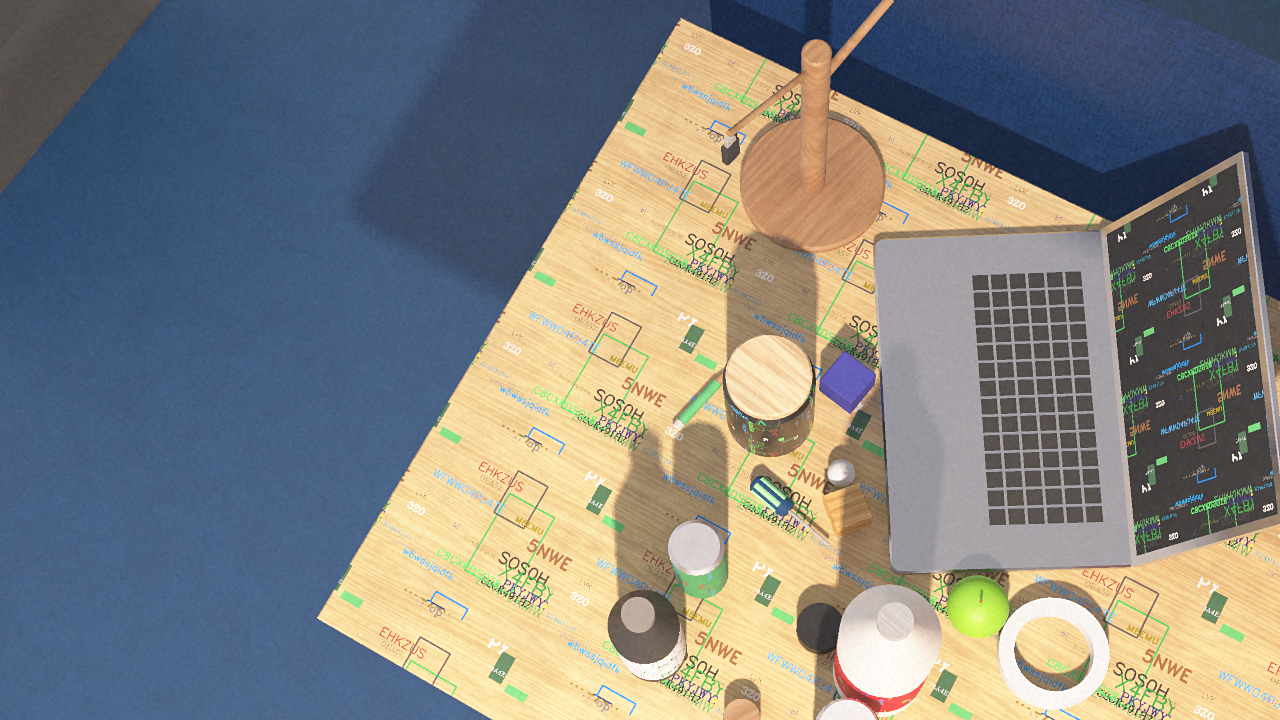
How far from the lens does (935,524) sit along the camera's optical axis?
1.857 meters

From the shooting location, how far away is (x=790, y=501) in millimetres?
1869

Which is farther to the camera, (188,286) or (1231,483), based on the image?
(188,286)

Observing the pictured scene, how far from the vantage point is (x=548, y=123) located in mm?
3055

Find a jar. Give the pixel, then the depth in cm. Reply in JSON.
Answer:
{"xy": [769, 395], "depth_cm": 176.6}

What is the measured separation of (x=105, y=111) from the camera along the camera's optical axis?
3.123 metres

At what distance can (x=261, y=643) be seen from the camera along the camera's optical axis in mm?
2835

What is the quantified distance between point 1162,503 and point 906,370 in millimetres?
285

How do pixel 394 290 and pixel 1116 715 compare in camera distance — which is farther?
pixel 394 290

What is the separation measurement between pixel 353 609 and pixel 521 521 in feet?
0.626

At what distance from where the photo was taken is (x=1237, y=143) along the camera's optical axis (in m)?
1.830

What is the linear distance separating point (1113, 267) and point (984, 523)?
0.298m

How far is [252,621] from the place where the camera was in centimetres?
284.7

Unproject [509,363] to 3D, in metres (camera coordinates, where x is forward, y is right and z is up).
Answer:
(1.953, -0.137, -0.004)

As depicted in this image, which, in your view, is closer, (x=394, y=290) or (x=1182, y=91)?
(x=1182, y=91)

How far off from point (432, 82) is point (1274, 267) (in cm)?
152.7

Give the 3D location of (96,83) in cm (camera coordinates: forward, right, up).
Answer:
(314.0, -91.4, 46.5)

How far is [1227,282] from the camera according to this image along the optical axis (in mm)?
1743
